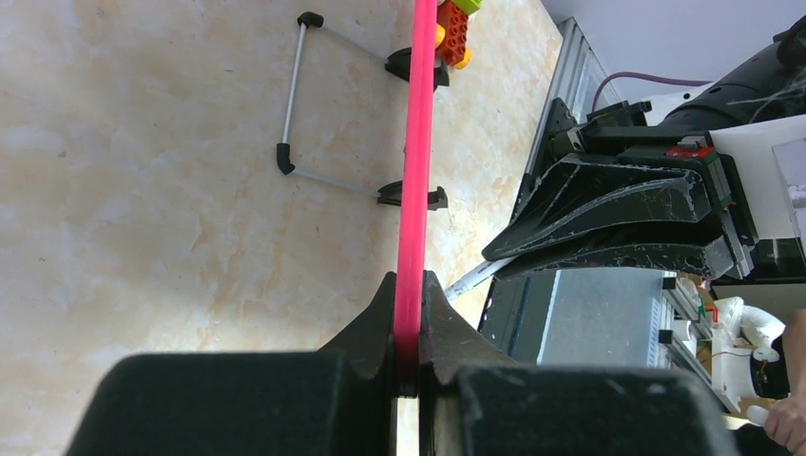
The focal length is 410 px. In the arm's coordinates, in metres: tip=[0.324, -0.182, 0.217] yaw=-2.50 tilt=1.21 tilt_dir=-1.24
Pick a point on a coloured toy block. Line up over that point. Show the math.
Coloured toy block: at (451, 18)
Going straight down, the gripper lands at: (240, 302)
Offset right in the picture: about 0.197 m
Offset up in the picture: about 0.329 m
Picture right, in the arm's axes = (cos(yaw), sin(yaw)) = (cos(-2.50), sin(-2.50)) = (-0.801, -0.598)
Picture up, in the arm's axes = (-sin(yaw), cos(yaw)) = (0.598, -0.801)
Move = offset right * picture right + offset up * picture up = 0.197 * (-0.801, -0.598) + 0.329 * (0.598, -0.801) = (0.039, -0.381) m
Target = tip + move = (0.324, -0.182) + (0.039, -0.381) = (0.363, -0.563) m
Distance to move = sqrt(0.039^2 + (-0.381)^2) = 0.383 m
Lined up to begin with (within 0.02 m)? 0.383 >= 0.02, so no
